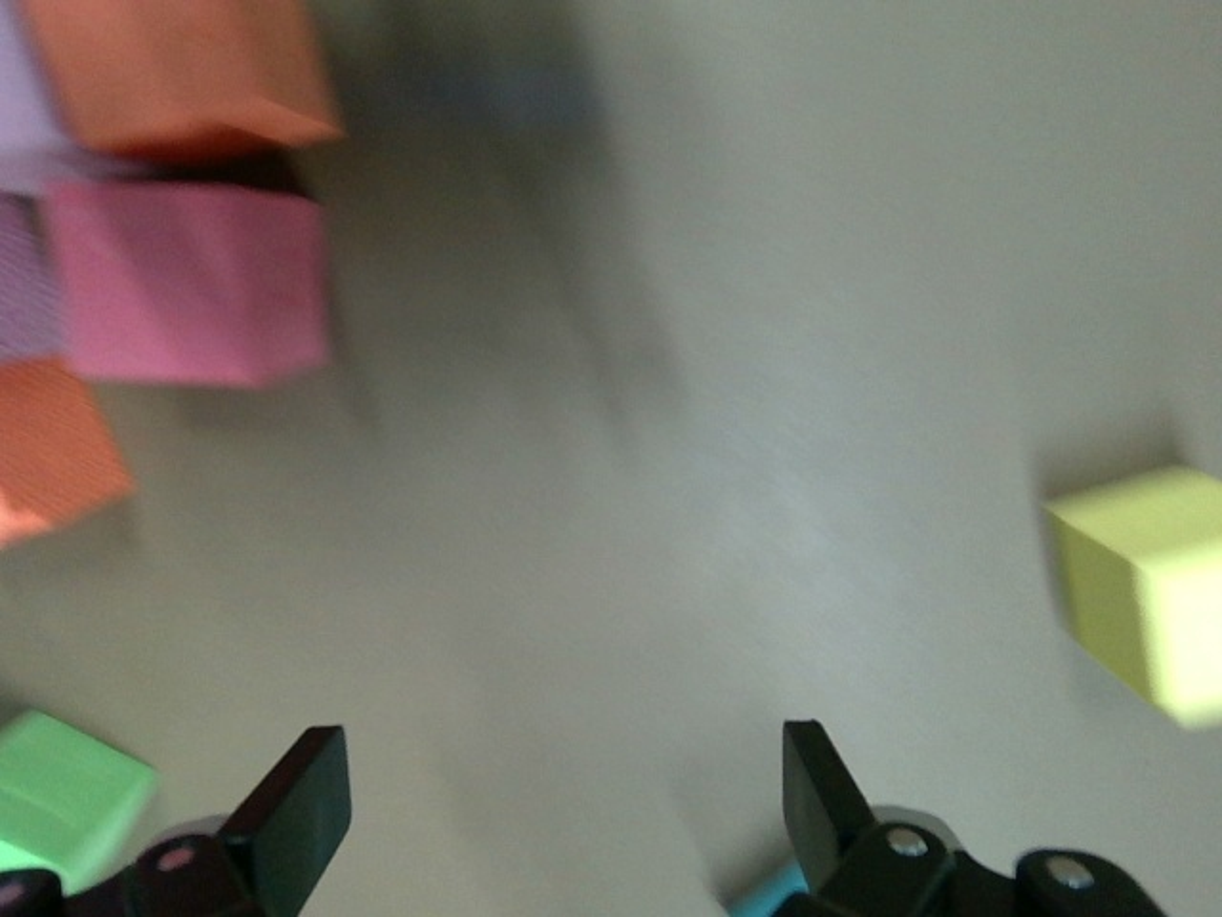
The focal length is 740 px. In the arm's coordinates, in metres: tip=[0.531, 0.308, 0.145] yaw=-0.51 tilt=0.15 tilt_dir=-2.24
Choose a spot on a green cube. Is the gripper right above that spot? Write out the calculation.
Green cube: pixel (69, 791)
Spot straight below the gripper: (593, 513)
Offset right in the picture ≈ -0.227 m
Offset up in the picture ≈ -0.115 m
Picture right, in the arm's axes = (cos(yaw), sin(yaw)) = (cos(-0.51), sin(-0.51)) = (0.873, -0.488)
Picture up, in the arm's axes = (-sin(yaw), cos(yaw)) = (0.488, 0.873)
Move = offset right × picture right + offset up × picture up = -0.227 × (0.873, -0.488) + (-0.115) × (0.488, 0.873) = (-0.254, 0.010) m
Goal = tip + move = (0.531, 0.308) + (-0.254, 0.010) = (0.277, 0.318) m
Length of the move = √((-0.254)² + 0.010²) = 0.254 m
Lined up (within 0.02 m)? 0.254 ≥ 0.02, so no
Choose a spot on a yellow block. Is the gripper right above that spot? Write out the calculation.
Yellow block: pixel (1144, 585)
Spot straight below the gripper: (593, 513)
Offset right in the picture ≈ 0.196 m
Offset up in the picture ≈ -0.013 m
Picture right, in the arm's axes = (cos(yaw), sin(yaw)) = (cos(-0.51), sin(-0.51)) = (0.873, -0.488)
Picture up, in the arm's axes = (-sin(yaw), cos(yaw)) = (0.488, 0.873)
Move = offset right × picture right + offset up × picture up = 0.196 × (0.873, -0.488) + (-0.013) × (0.488, 0.873) = (0.165, -0.107) m
Goal = tip + move = (0.531, 0.308) + (0.165, -0.107) = (0.696, 0.201) m
Length of the move = √(0.165² + (-0.107)²) = 0.197 m
Lined up (within 0.02 m)? 0.197 ≥ 0.02, so no
